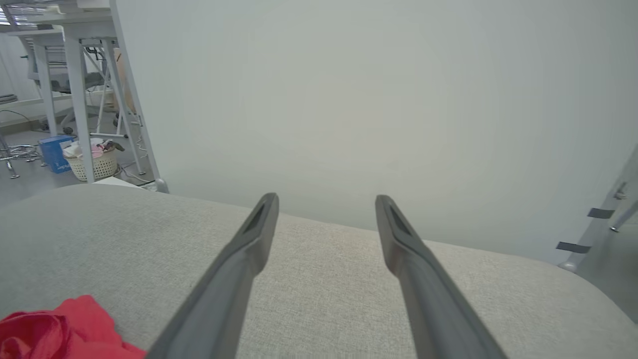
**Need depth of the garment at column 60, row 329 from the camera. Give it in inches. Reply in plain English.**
7.6 inches.

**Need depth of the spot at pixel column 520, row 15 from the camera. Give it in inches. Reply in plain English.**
15.2 inches.

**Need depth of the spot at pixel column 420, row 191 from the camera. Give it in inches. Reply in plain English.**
22.4 inches.

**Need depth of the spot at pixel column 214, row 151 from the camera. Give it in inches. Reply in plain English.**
28.1 inches.

